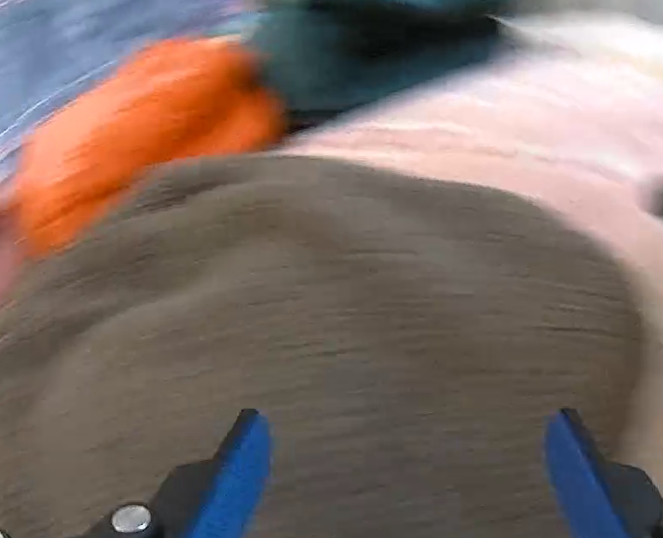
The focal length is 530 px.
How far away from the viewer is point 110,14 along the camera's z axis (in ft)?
3.385

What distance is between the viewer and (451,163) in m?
0.307

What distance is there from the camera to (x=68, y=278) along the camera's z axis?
256mm

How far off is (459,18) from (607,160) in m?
0.228

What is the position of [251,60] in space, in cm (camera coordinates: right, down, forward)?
(-7.1, -17.5, 42.0)

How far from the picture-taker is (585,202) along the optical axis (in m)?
0.255

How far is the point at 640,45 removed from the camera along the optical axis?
15.24 inches

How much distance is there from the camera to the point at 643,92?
0.304 m

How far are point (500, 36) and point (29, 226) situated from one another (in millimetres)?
448

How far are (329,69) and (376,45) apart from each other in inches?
1.88

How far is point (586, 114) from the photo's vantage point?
0.299m

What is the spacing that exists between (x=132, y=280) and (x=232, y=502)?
174 millimetres

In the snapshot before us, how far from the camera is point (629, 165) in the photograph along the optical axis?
260 mm

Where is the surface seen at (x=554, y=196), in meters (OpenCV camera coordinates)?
(0.118, -0.040, 0.264)

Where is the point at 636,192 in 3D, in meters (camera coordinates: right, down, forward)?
(0.164, -0.043, 0.252)

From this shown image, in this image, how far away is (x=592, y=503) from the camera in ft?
0.251
